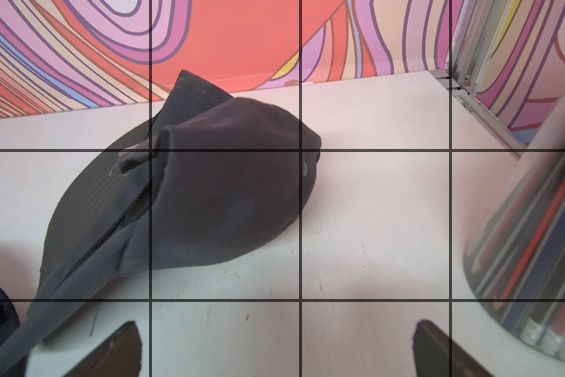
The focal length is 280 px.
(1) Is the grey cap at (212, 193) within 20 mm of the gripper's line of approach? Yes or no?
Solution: No
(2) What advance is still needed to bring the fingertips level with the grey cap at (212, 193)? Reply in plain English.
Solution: I'd say 44 mm.
